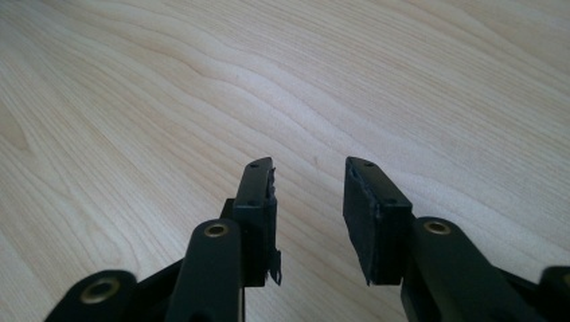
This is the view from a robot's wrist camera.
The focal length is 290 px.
Input: The point at [47, 47] nearer to the lens than the point at [257, 94]? (yes/no)
Output: No.
Input: Determine whether the point at [121, 200] is positioned at a distance of less than 7 cm from the camera. (yes/no)
Output: No.
Input: Guess how far the point at [351, 73] is from the lens. Answer in cm. Roughly is fine.
Output: 17 cm.
